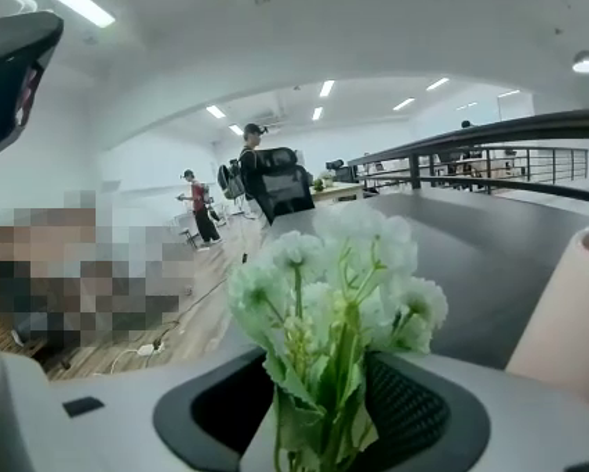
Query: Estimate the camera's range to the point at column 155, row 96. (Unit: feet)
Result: 7.7 feet
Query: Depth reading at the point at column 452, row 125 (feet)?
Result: 13.9 feet
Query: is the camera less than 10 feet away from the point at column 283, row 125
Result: No
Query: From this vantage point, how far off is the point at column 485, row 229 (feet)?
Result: 1.1 feet
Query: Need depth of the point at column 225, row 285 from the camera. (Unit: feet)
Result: 7.7 feet
